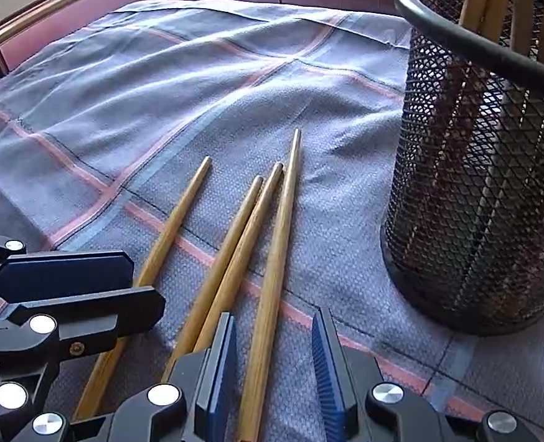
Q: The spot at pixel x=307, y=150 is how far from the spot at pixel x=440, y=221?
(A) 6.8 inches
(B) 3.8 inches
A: B
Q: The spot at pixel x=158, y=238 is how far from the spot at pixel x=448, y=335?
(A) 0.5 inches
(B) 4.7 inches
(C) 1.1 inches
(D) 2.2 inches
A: B
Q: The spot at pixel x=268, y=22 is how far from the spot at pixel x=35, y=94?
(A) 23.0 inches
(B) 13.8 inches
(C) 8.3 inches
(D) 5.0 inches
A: C
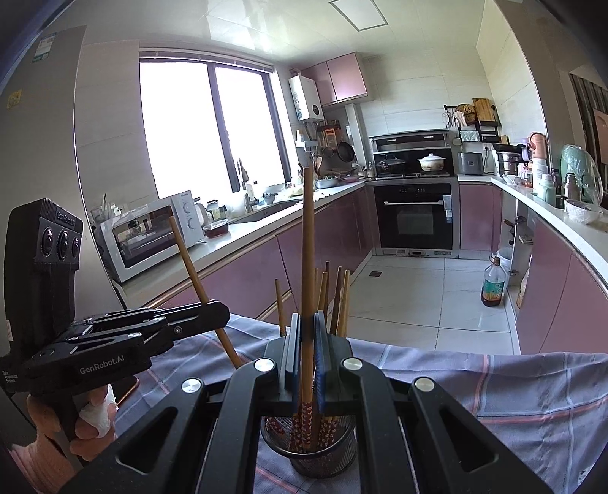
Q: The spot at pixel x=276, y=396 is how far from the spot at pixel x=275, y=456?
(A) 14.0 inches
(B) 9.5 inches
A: B
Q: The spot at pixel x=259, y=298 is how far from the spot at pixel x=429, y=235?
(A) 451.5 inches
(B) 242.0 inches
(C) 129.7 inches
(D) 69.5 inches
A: D
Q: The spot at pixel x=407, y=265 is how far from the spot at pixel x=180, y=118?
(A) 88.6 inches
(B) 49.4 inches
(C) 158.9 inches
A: A
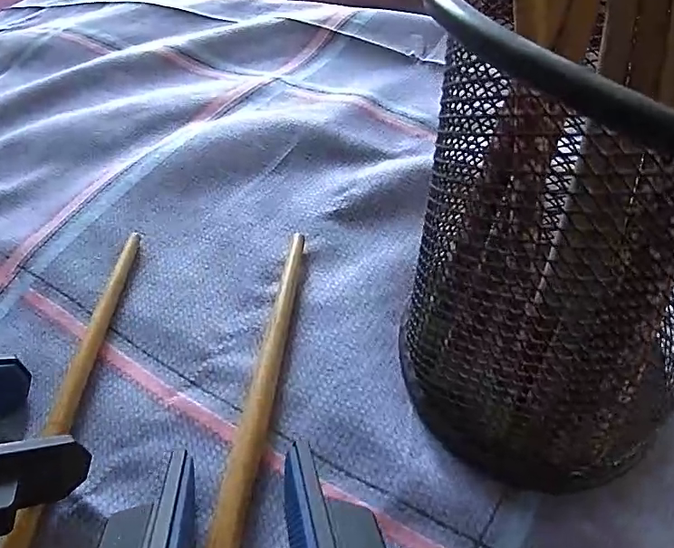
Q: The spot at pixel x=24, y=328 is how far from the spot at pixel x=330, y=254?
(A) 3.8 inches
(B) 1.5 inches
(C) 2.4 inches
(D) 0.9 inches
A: A
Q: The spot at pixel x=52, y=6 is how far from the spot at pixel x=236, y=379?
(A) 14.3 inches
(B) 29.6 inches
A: A
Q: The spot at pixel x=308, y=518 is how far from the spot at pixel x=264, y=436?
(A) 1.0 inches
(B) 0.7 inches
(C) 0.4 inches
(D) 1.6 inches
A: D
